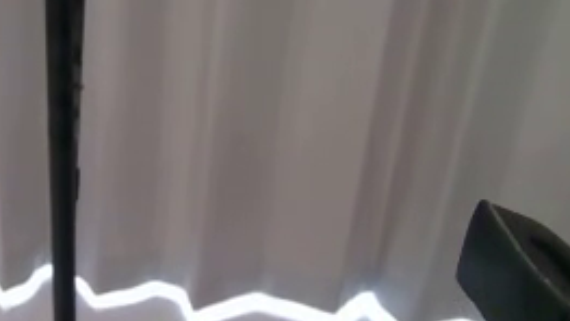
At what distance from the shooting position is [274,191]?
51.90 inches

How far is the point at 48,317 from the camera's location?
1.24m

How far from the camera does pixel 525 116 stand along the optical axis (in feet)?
4.28

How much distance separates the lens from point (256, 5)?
46.89 inches

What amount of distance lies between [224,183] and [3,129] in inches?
15.94

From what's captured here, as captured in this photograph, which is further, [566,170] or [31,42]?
[566,170]

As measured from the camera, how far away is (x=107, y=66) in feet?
3.93

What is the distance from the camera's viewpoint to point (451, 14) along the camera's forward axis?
123.1 centimetres

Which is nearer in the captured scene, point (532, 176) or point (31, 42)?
point (31, 42)

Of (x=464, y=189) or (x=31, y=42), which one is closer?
(x=31, y=42)

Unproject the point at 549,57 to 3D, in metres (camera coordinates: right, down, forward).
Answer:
(0.412, -0.159, 1.270)

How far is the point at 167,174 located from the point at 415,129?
0.43 metres

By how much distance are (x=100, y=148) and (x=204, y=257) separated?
281 mm

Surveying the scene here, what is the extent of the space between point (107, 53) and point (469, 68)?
0.59 metres

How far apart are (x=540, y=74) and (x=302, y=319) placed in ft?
1.90

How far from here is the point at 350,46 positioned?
4.022 feet

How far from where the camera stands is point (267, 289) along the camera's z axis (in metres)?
1.38

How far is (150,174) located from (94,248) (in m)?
0.18

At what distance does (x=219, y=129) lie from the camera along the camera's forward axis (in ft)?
4.12

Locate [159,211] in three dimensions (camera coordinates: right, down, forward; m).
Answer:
(-0.234, 0.094, 1.316)

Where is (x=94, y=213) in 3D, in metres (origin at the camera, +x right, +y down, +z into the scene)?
(-0.353, 0.097, 1.290)
